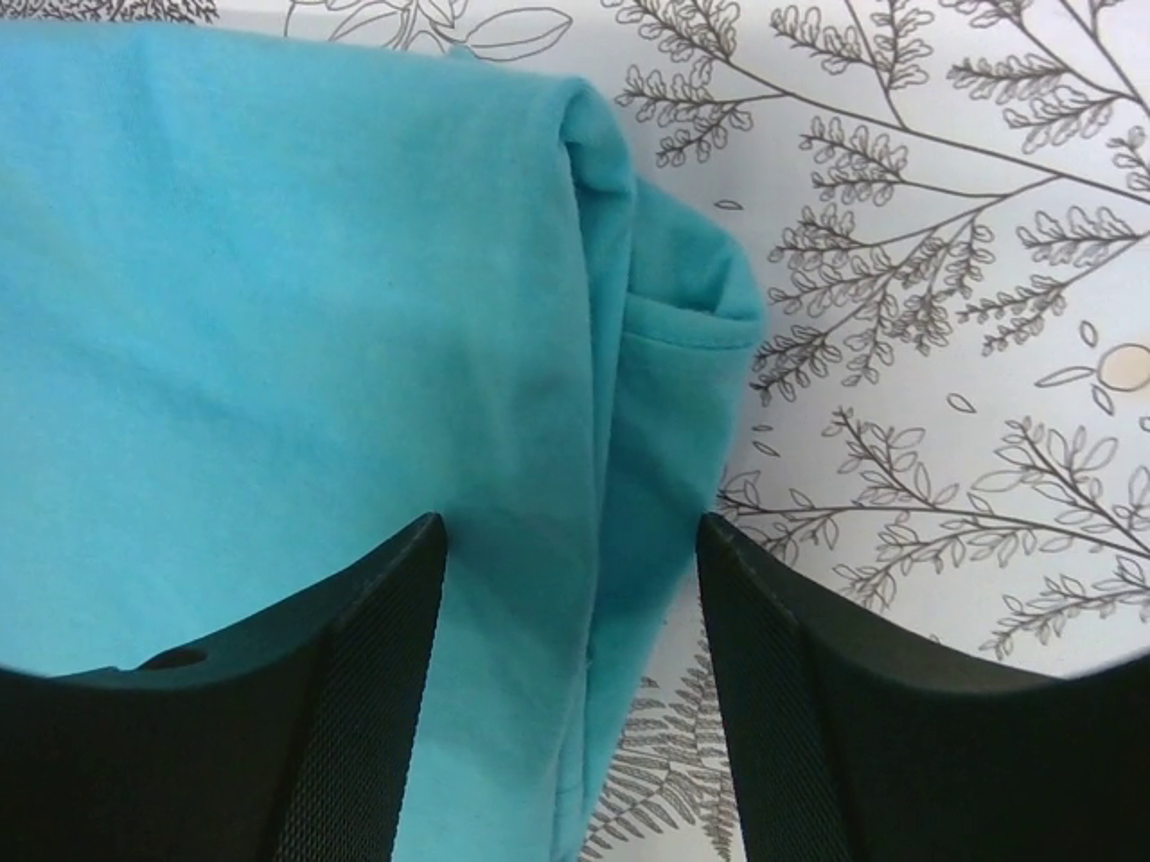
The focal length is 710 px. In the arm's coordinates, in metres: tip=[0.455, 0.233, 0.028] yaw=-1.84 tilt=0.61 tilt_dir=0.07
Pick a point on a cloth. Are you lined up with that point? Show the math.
Cloth: pixel (270, 324)
Going straight down, the gripper lands at: (569, 529)
Error right in the picture ≈ -0.059 m
Error up in the picture ≈ 0.043 m
Picture right, in the arm's axes = (cos(yaw), sin(yaw)) = (cos(-1.84), sin(-1.84)) = (-0.266, -0.964)
Picture up, in the arm's axes = (-sin(yaw), cos(yaw)) = (0.964, -0.266)
Move = error right × picture right + error up × picture up = -0.059 × (-0.266, -0.964) + 0.043 × (0.964, -0.266) = (0.057, 0.045) m
New position = tip + move = (0.455, 0.233) + (0.057, 0.045) = (0.512, 0.278) m
Distance to move = √(0.057² + 0.045²) = 0.073 m
Lined up (within 0.02 m)? 0.073 ≥ 0.02, so no
